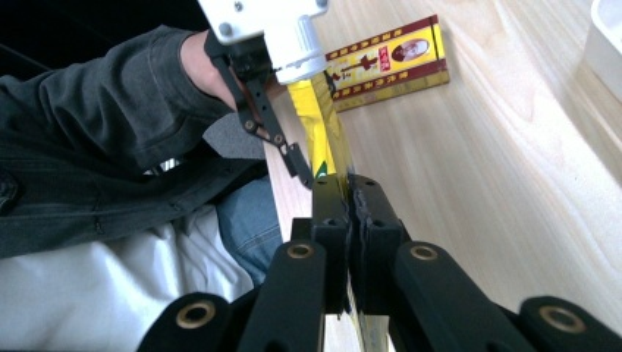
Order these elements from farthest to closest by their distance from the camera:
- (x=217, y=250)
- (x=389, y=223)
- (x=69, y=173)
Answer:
(x=217, y=250)
(x=69, y=173)
(x=389, y=223)

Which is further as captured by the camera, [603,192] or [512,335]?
[603,192]

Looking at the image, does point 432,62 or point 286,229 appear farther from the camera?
point 286,229

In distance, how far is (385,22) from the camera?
1.106ft

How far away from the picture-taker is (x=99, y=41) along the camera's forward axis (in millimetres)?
945

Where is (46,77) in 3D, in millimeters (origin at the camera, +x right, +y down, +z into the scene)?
(-313, -117, 374)

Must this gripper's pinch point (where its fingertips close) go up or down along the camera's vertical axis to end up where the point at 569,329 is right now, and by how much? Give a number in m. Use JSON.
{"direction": "down", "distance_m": 0.018}

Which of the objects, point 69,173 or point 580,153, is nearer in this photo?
point 580,153

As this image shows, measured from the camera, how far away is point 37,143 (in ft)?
1.15

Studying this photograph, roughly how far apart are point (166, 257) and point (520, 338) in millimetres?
402

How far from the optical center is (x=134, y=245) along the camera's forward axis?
1.242ft

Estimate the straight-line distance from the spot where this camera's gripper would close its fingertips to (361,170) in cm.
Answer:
19.2

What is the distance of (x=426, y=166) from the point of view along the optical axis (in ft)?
0.89

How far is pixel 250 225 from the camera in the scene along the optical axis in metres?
0.45

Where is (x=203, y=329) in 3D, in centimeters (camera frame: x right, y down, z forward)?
(-1.7, 2.4, 5.0)

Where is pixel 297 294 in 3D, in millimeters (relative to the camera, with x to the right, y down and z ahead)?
(-2, 21, 57)

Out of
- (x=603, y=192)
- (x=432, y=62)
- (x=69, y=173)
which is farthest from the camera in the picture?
(x=69, y=173)

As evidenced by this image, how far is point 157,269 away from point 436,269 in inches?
15.16

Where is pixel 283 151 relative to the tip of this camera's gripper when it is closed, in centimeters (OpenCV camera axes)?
(-2.8, -2.4, 11.7)

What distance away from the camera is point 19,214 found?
309mm

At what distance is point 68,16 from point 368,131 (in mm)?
1005

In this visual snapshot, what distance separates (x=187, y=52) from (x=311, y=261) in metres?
0.29

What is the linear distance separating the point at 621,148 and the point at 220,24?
0.877 ft

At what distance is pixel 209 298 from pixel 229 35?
151 millimetres

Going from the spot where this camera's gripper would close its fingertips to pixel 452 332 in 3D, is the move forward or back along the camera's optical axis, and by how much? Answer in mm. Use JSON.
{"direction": "back", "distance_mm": 65}

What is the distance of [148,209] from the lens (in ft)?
1.35

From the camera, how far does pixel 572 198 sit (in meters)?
0.22
